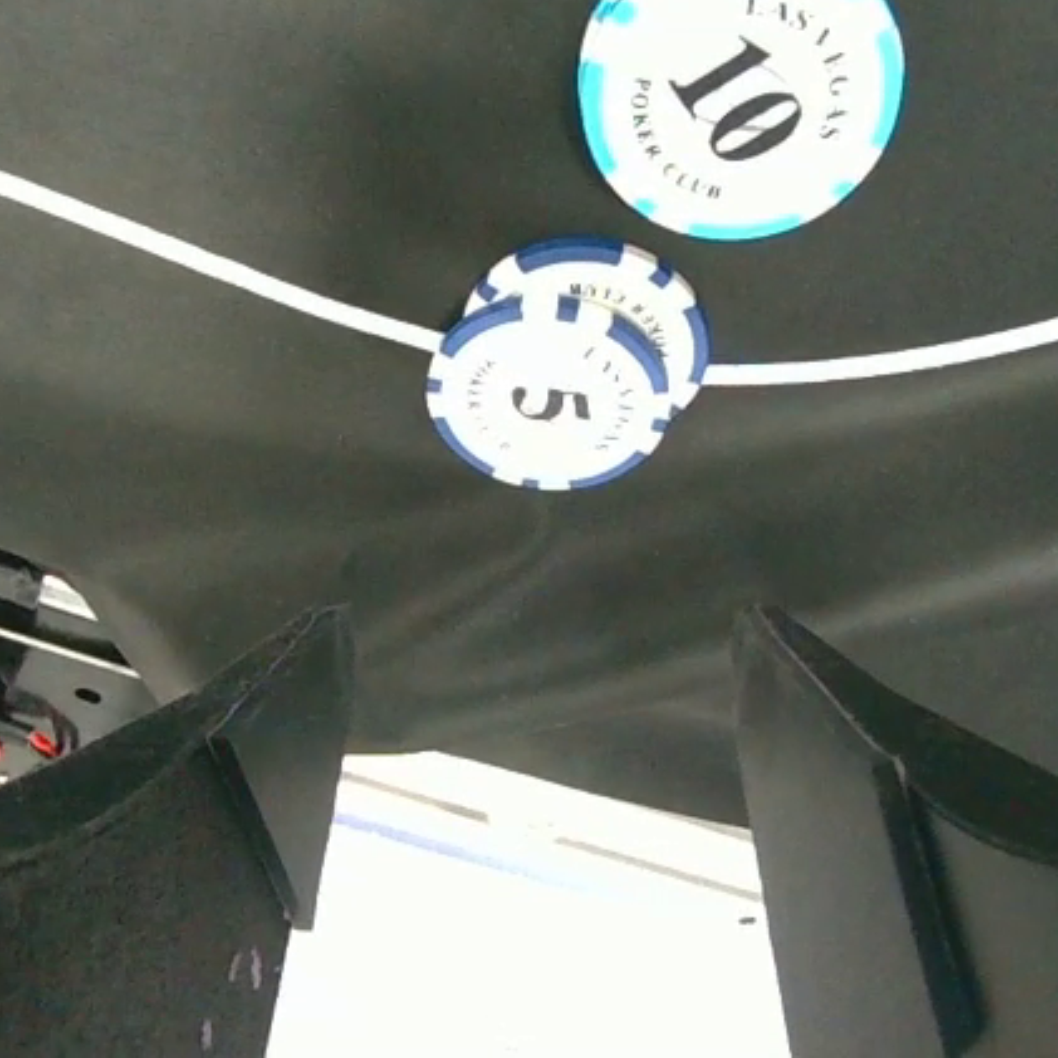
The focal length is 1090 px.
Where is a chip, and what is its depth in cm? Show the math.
Location: (745, 38)
Endpoints: (579, 79), (903, 79)
Apparent span = 903 - 579 = 324 px
True span ~ 4.0 cm
Depth = focal length * true span / apparent span = 1090 * 4.0 / 324 = 13.5 cm
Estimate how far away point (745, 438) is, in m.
0.19
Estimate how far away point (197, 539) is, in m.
0.21
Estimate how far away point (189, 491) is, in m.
0.20
